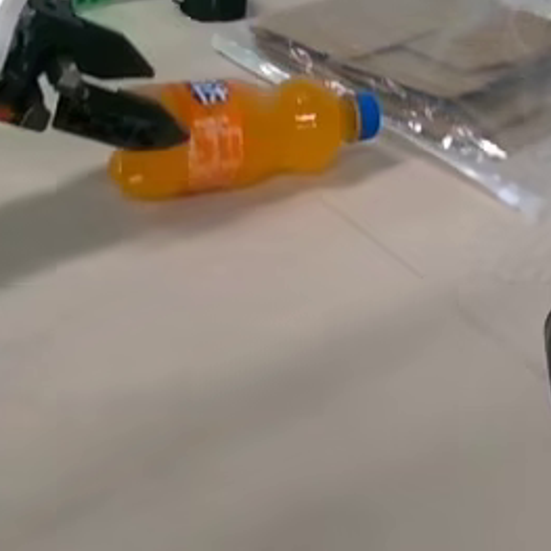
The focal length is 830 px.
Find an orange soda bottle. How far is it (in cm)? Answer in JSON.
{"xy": [248, 130], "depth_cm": 43.0}
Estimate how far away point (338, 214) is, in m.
0.434
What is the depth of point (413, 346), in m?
0.350
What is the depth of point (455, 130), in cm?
47.4
